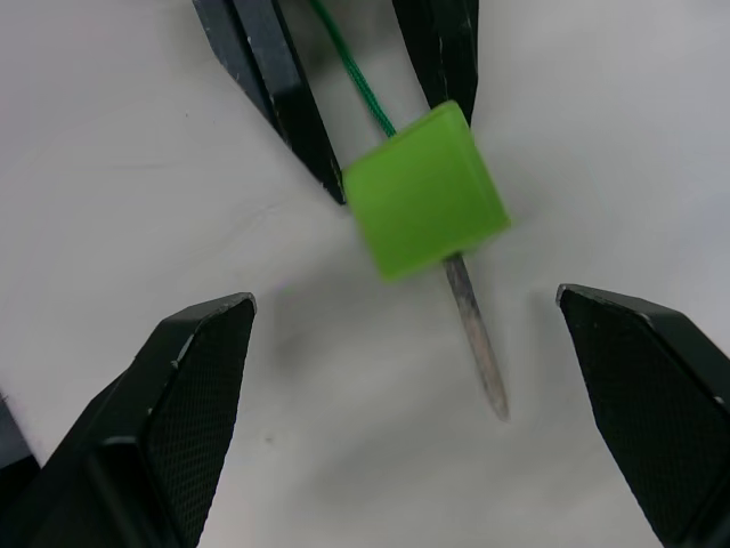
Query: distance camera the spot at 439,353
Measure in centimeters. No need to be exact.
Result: 12 cm
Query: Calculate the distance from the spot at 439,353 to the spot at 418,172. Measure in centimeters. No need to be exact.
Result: 5 cm
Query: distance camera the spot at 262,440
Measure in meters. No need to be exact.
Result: 0.11 m
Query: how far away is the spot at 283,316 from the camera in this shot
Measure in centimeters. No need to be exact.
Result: 12 cm
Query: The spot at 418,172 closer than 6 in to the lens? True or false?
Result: true
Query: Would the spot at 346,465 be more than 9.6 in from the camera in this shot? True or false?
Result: false
